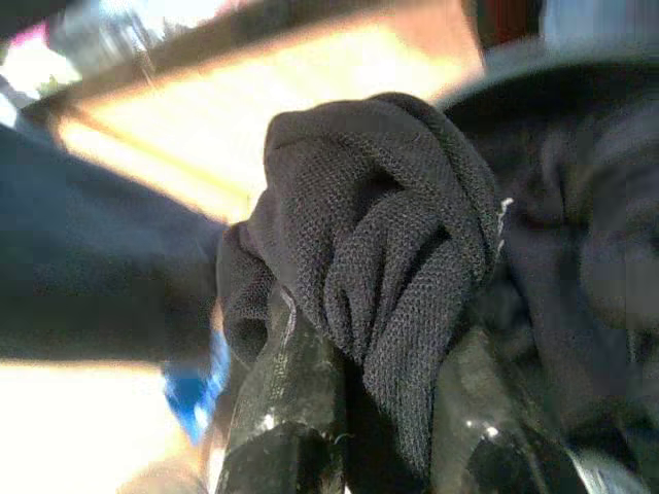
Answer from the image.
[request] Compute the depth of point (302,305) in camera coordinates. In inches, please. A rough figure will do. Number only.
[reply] 3
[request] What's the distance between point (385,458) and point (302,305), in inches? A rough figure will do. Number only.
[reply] 1
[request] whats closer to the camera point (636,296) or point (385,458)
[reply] point (385,458)
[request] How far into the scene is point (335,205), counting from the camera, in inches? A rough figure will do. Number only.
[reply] 3
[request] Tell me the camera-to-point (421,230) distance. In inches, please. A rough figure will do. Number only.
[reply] 3
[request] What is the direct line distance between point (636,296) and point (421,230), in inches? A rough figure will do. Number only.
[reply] 7
